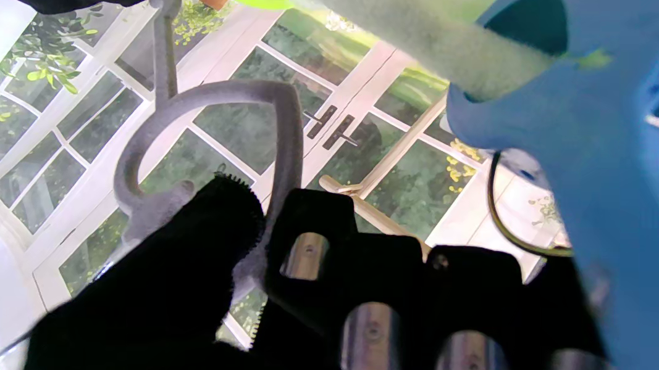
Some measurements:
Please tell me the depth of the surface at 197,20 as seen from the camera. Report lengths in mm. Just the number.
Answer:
791
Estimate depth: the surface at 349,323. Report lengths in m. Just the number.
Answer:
0.063
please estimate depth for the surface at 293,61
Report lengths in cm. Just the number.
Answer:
66.9
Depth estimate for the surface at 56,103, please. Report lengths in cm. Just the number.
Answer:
83.1
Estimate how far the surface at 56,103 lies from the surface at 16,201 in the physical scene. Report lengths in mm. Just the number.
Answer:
243
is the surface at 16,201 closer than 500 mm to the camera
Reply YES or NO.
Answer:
NO
